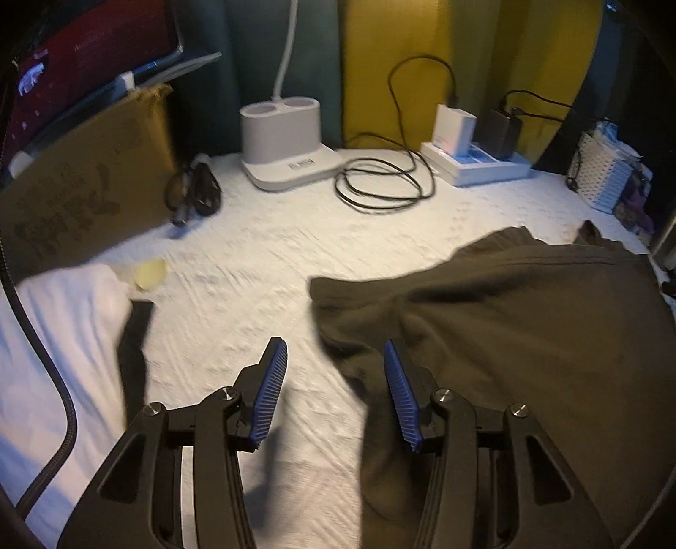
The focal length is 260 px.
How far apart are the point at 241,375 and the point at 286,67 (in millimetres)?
292

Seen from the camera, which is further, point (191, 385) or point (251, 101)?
point (251, 101)

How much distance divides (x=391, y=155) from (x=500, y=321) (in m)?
0.25

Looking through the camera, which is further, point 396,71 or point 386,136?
point 386,136

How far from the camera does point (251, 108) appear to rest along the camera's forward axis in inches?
8.97

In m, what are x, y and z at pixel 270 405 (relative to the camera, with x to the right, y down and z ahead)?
(-0.025, 0.047, 0.088)

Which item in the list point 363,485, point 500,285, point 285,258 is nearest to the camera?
point 363,485

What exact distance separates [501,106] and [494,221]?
17.4cm

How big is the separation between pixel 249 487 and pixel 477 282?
0.18 m

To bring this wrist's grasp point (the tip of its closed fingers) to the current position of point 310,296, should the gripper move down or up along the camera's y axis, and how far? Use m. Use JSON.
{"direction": "up", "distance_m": 0.025}

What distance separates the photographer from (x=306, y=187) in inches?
9.75

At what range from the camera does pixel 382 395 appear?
11.6cm

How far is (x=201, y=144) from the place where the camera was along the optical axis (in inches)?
10.38

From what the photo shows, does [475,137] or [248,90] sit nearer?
[248,90]

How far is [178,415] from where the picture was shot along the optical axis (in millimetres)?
67

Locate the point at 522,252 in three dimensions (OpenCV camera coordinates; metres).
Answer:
(0.149, -0.023, 0.170)

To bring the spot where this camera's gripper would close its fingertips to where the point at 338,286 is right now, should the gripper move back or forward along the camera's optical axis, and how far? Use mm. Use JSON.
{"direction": "forward", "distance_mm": 29}

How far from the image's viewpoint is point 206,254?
0.620ft

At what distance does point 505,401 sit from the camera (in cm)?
11.0

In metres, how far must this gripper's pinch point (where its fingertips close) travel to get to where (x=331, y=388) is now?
0.02

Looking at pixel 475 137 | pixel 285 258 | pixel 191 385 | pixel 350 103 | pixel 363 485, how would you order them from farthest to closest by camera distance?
pixel 475 137 > pixel 350 103 > pixel 285 258 > pixel 191 385 > pixel 363 485

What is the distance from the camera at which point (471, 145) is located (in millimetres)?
298

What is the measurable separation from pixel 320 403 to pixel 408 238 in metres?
0.14

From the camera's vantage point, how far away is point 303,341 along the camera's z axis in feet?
0.49

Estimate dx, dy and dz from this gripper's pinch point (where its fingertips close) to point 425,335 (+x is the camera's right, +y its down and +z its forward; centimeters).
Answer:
(4.9, -0.5, 0.5)

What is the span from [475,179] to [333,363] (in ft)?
0.89

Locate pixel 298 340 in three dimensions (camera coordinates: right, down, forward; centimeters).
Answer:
(-2.3, 3.5, 15.0)
